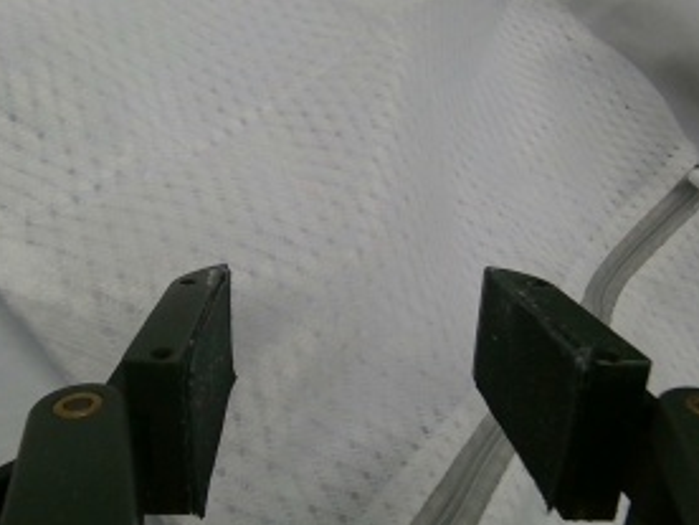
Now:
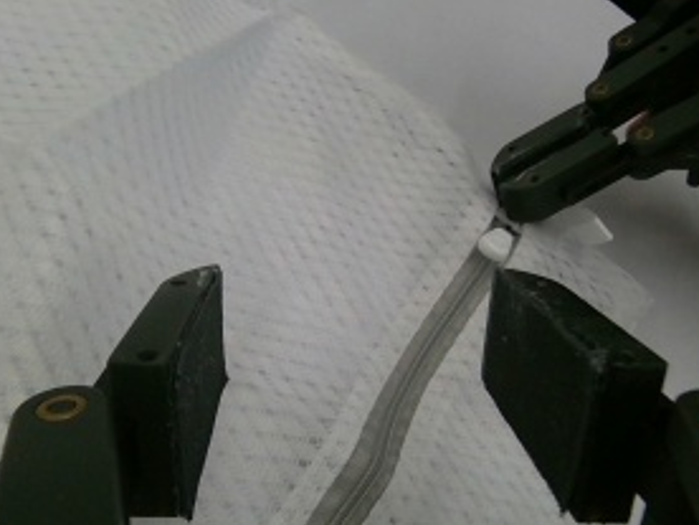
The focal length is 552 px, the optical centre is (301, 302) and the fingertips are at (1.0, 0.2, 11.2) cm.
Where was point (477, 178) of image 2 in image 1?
[683, 131]
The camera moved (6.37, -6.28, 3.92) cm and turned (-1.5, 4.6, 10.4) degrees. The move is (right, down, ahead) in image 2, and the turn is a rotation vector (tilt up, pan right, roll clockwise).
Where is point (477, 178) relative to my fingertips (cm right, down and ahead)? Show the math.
Match in image 1: (683, 131)
Lens distortion: small
Corrected for the turn = (683, 131) rotated by (1.5, -4.6, -10.4) degrees = (588, 64)
Disparity in y = 64 - 178 = -114 px
Pixels from centre = 64 - 302 = -238 px
Depth = (focal length * move down - pixels from centre * move ahead) / disparity = (552 * (-6.28) - (-238) * 3.92) / (-114) = (-3466.56 - (-932.96)) / (-114) = -2533.6 / (-114) = 22.2 cm
Right of the camera = (x - centre x) * depth / focal length = (477 - 301) * 22.2 / 552 = 7.1 cm
Down from the camera = (y - centre y) * depth / focal length = (178 - 302) * 22.2 / 552 = -5.0 cm
From the fingertips = (right, down, depth) - fingertips = (7.1, -5.0, 22.2) - (1.0, 0.2, 11.2) = (6.1, -5.2, 11.0) cm
Between the fingers? no
